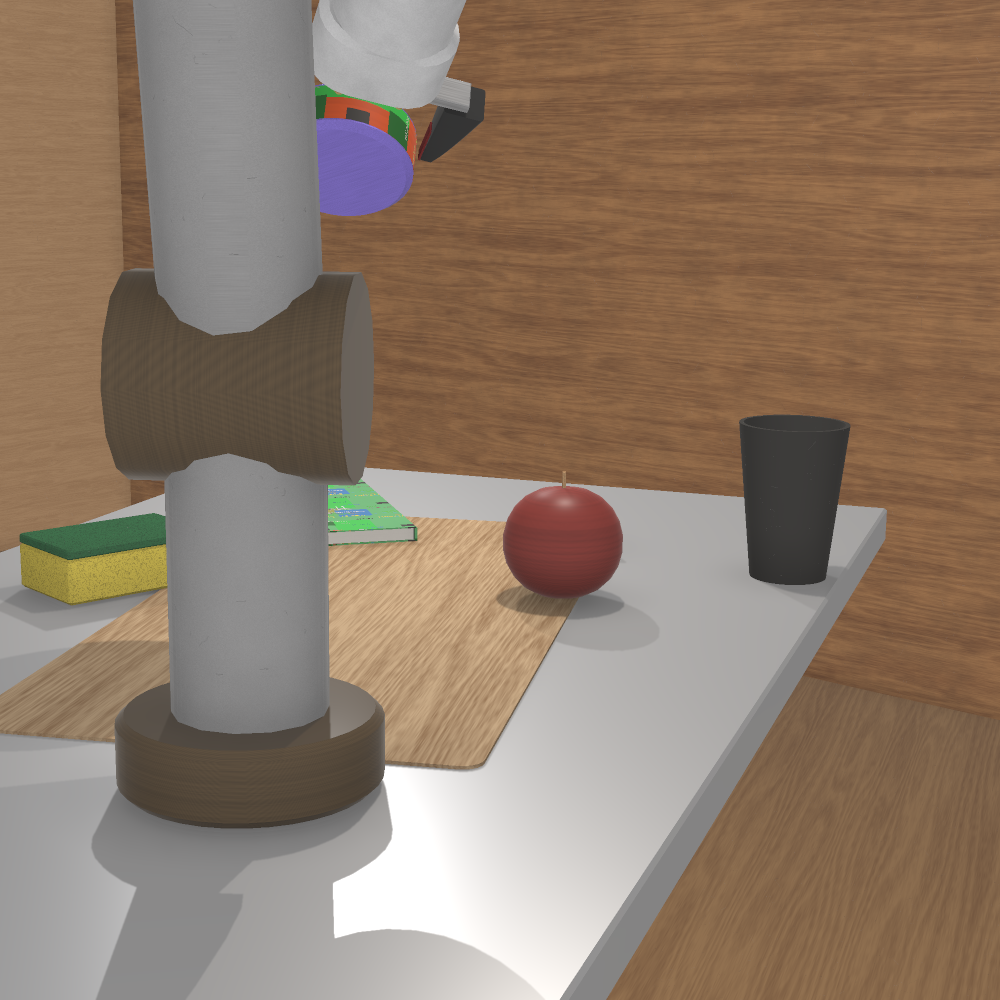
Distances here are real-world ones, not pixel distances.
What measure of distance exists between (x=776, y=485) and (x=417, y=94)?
375 mm

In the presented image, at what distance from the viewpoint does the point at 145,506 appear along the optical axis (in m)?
1.39

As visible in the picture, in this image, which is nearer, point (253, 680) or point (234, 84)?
point (234, 84)

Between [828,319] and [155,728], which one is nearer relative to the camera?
[155,728]

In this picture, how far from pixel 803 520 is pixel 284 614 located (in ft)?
1.65

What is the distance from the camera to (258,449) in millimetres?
723

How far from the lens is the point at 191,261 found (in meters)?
0.70

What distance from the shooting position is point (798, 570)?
45.80 inches

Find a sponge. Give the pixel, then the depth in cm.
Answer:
(96, 559), 109.1 cm

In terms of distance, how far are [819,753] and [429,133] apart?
96.92 inches

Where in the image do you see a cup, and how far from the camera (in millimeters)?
[791, 494], 1148 millimeters

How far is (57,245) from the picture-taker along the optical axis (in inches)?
188.82

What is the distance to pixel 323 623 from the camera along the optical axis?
76.9cm

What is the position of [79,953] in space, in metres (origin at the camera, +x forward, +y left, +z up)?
(0.627, 0.152, -0.164)

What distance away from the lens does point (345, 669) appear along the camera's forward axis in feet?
3.16

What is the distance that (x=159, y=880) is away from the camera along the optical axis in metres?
0.69

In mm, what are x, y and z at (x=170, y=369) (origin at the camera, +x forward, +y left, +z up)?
(712, 136, 54)

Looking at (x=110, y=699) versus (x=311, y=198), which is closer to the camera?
(x=311, y=198)

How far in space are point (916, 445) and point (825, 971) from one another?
54.70 inches
